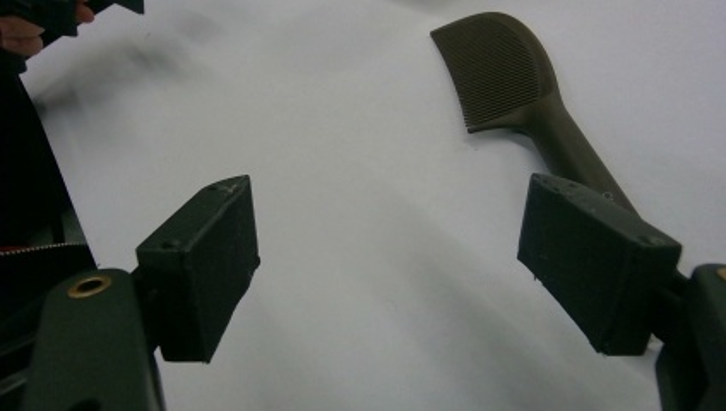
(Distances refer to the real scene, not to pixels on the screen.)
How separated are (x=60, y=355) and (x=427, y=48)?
0.799 feet

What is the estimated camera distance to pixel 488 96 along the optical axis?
0.643ft

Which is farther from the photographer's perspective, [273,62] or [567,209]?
[273,62]

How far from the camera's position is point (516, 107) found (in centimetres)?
18.5

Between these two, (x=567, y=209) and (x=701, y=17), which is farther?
(x=701, y=17)

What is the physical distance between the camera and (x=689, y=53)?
181mm

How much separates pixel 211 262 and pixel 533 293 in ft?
0.383

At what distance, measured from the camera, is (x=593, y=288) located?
7.9 centimetres

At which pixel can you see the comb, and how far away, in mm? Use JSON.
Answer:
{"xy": [514, 81], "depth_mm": 195}

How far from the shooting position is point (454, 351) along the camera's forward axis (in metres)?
0.137

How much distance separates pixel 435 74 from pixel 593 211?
0.551 ft

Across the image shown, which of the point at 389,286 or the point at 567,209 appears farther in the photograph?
the point at 389,286

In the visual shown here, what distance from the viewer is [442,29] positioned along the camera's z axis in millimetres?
249

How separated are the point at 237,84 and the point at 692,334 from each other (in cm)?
29.7

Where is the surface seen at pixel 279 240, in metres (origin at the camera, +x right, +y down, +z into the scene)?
(-0.042, 0.018, 0.191)

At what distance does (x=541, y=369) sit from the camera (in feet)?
0.411

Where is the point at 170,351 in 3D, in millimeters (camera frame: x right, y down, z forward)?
(-38, 29, 74)

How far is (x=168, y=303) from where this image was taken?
0.071 metres
